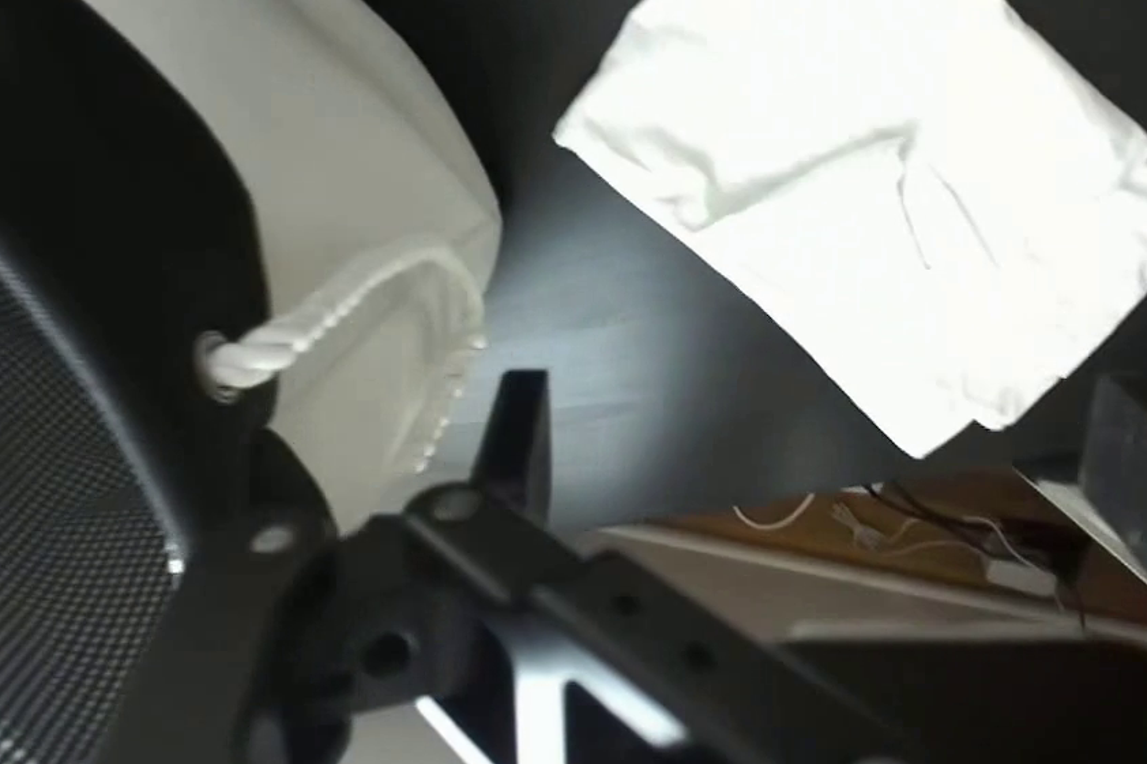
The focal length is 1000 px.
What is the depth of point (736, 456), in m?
0.76
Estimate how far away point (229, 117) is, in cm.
38.0
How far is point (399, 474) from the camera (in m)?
0.46
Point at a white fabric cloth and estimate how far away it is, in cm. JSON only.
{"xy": [828, 113], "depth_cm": 64.9}
